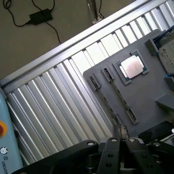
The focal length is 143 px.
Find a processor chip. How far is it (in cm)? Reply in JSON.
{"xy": [131, 67], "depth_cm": 31.6}
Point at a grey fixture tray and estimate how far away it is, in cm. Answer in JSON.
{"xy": [148, 95], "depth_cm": 33.4}
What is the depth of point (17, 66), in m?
1.221
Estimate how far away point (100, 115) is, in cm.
34.5
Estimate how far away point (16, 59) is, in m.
1.217
